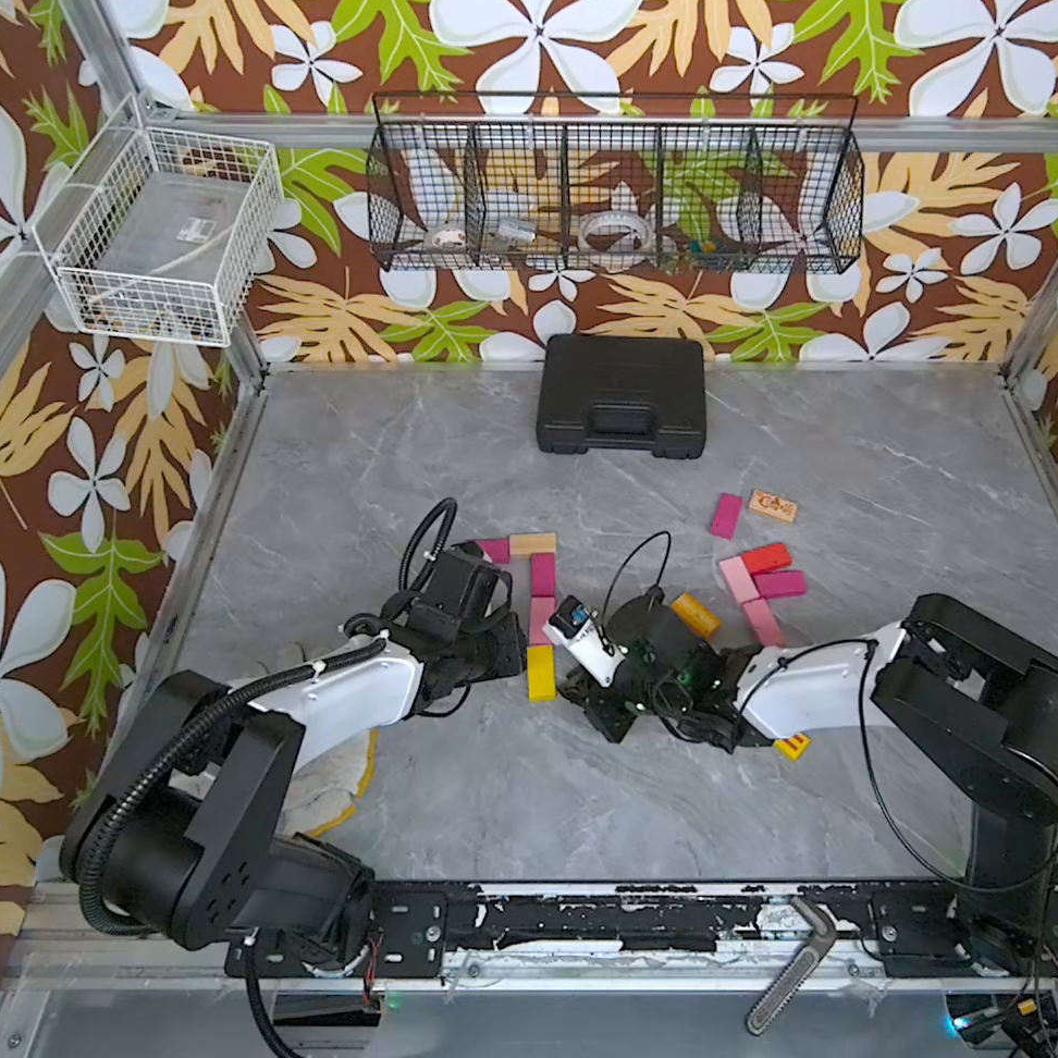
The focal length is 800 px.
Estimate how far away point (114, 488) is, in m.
0.915
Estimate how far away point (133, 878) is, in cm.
43.1
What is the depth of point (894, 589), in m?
0.997
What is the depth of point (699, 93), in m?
0.928
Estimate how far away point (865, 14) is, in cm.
86.0
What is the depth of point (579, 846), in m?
0.810
